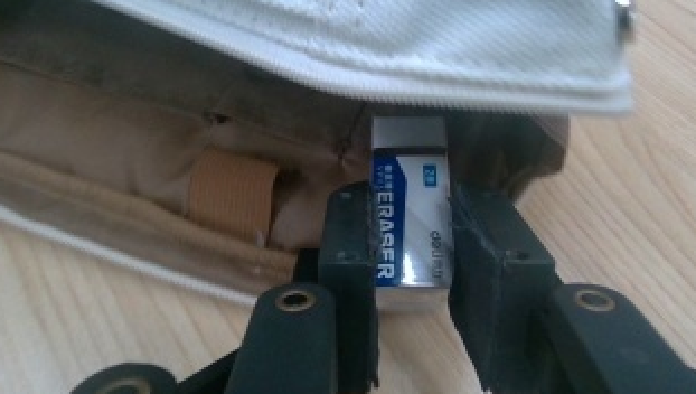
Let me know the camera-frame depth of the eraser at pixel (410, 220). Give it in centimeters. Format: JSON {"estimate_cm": 9}
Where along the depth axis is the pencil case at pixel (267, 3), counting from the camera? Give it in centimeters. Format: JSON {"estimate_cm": 7}
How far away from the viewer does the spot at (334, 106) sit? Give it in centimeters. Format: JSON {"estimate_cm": 13}
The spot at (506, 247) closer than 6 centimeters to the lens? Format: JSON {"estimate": false}
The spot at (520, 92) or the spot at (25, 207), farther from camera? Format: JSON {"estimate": "spot at (25, 207)"}
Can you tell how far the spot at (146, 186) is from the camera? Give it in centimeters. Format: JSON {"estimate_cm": 13}
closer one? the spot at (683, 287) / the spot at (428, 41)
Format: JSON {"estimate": "spot at (428, 41)"}
